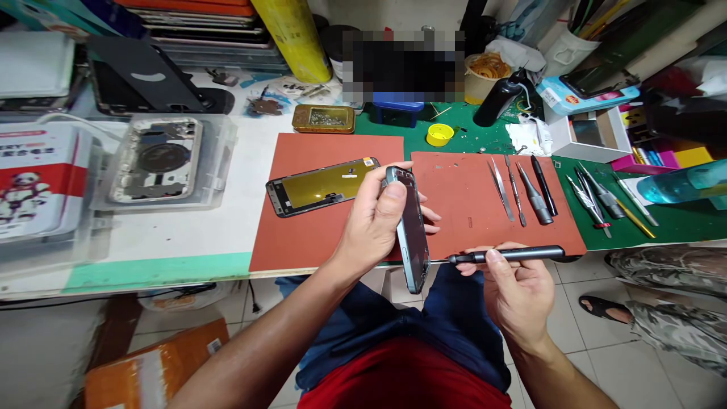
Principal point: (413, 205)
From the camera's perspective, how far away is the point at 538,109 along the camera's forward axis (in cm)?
36.6

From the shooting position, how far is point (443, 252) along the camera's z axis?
9.61 inches

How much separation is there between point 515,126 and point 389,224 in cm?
35.2

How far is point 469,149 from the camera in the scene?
0.313 meters

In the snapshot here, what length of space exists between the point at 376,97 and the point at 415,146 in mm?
105

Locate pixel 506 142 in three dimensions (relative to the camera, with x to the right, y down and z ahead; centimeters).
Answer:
(16.8, -15.1, 32.7)

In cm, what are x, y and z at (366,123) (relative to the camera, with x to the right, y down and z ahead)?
(-8.0, -18.1, 30.4)

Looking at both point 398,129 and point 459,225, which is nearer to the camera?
point 459,225

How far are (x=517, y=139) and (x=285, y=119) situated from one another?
0.393 metres

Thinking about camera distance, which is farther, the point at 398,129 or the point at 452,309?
the point at 452,309

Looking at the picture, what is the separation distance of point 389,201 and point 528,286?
7.68 inches

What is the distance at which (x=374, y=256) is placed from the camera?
0.163 meters

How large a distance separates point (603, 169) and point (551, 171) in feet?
0.379

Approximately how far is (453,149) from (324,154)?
0.205m

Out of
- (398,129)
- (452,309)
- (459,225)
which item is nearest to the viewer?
(459,225)

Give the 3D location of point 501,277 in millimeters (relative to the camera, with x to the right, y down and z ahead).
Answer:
(92, 101, 191)

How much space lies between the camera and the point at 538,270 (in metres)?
0.201

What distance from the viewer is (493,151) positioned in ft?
1.037

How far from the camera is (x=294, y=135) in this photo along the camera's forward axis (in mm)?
276

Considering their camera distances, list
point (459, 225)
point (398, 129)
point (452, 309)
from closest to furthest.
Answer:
point (459, 225), point (398, 129), point (452, 309)

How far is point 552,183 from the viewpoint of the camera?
1.013 feet

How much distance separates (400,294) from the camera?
1.004 metres
